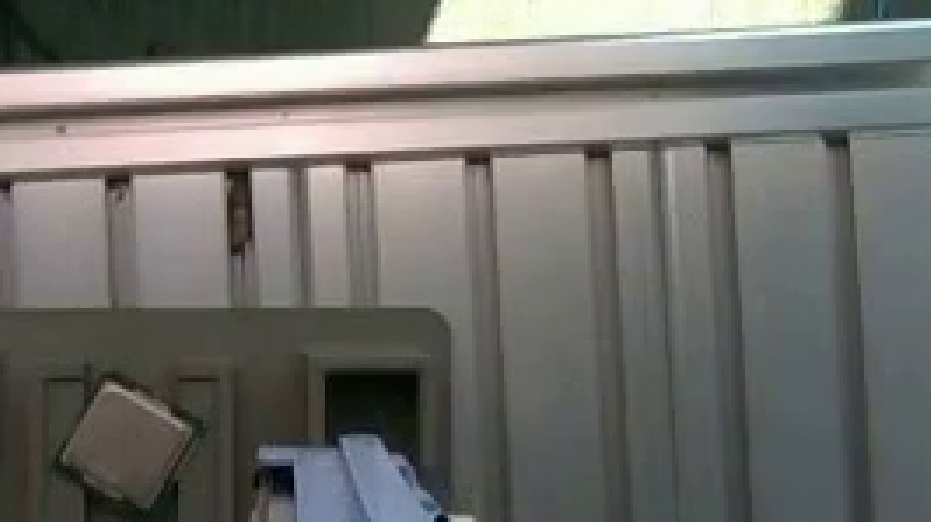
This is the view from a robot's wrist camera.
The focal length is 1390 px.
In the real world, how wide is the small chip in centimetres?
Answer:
3.3 cm
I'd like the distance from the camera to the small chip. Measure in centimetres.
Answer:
43.8 cm
